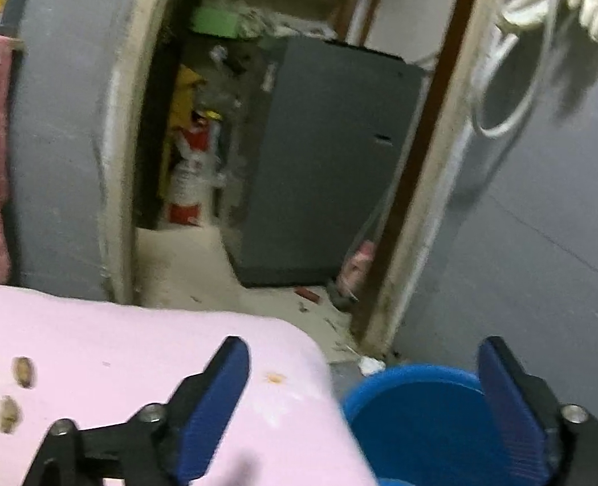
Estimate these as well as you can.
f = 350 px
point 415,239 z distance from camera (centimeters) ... 86.2
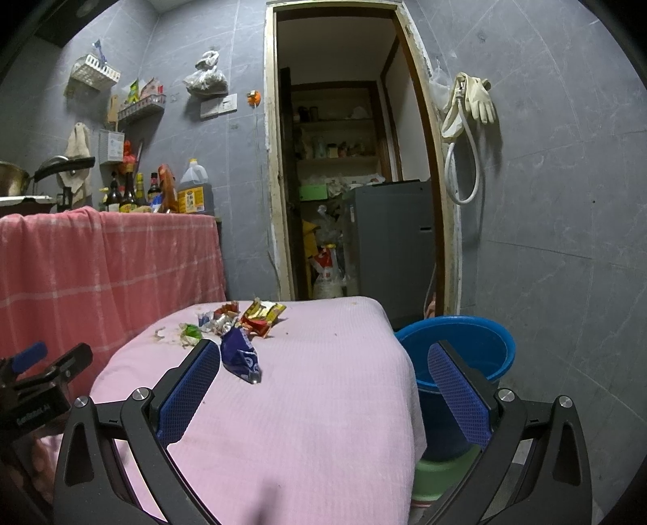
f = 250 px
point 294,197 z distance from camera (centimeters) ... 176.0
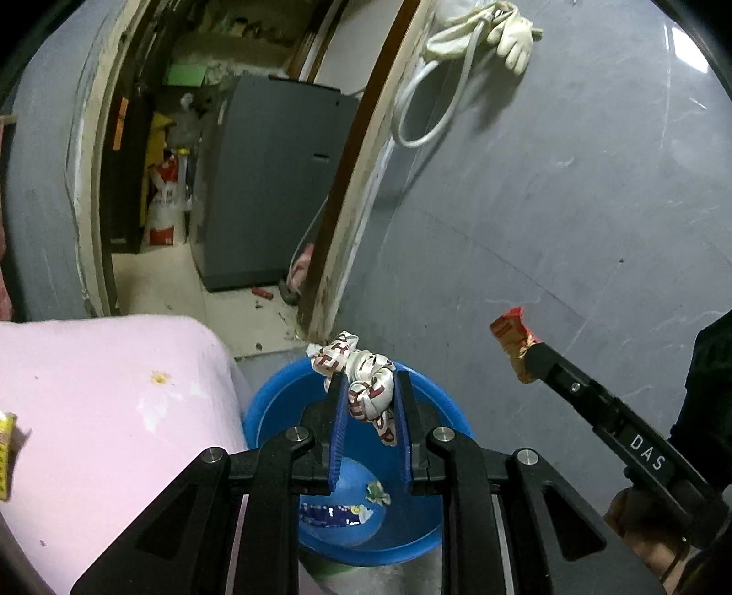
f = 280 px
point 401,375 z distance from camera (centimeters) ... 11.7
